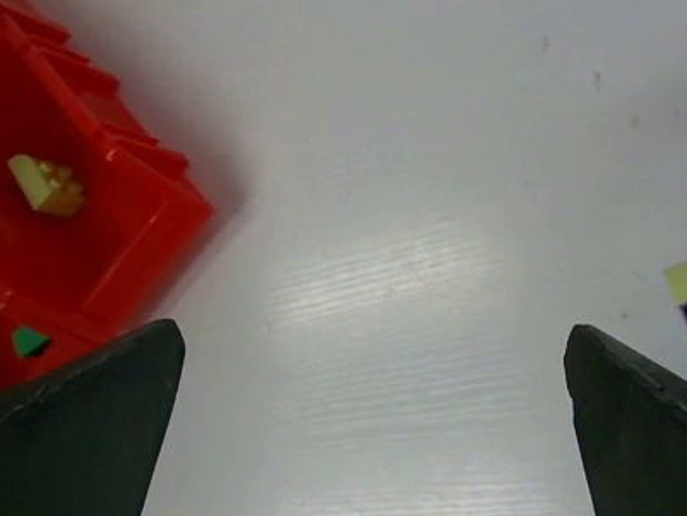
Operator: How far off is the surface at 227,177 from whoever took this picture (mm)? A rough figure will do. Tell me briefly.
Robot: 445 mm or so.
Operator: How far off is the surface at 57,412 from whoever took this picture (mm)? A rough figure will do. Tell me briefly.
Robot: 101 mm or so.
Operator: How far off is the surface at 278,57 from whoever took this picture (mm)? A rough figure will do. Tell me briefly.
Robot: 431 mm or so.
Operator: How far off is the surface at 648,136 from whoever took this picture (mm)? A rough figure will do. Tell me briefly.
Robot: 329 mm or so.
Operator: How far off is the surface at 125,72 from whoever took this picture (mm)? A rough figure will do. Tell me briefly.
Robot: 488 mm or so.
Operator: How far off is the surface at 585,136 from whoever took this picture (mm)? A rough figure will do. Tell me briefly.
Robot: 343 mm or so.
Operator: Need depth of the surface at 343,304 from the camera. Use mm. A rough figure will do. Answer in a sentence.
Robot: I'd estimate 401 mm.
